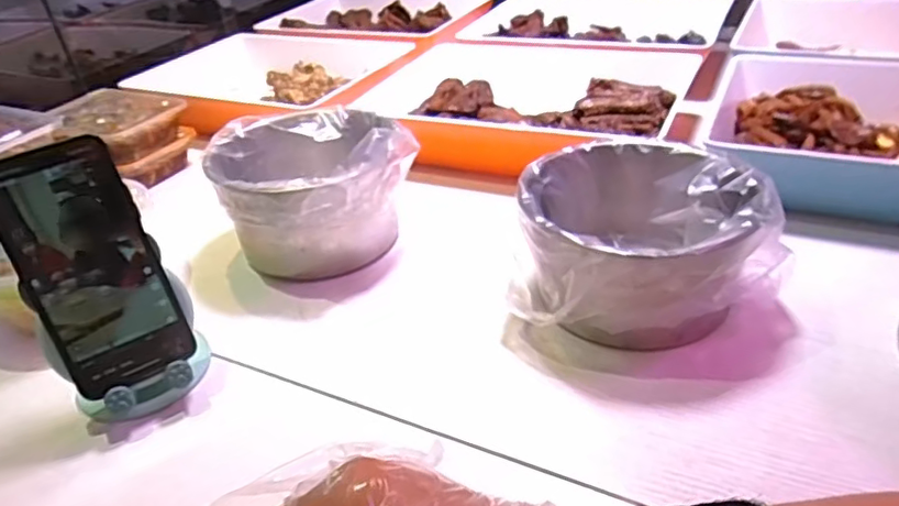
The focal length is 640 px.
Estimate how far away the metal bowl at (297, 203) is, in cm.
59.6
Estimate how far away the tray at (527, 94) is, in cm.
78.4
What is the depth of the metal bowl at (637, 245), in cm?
49.1
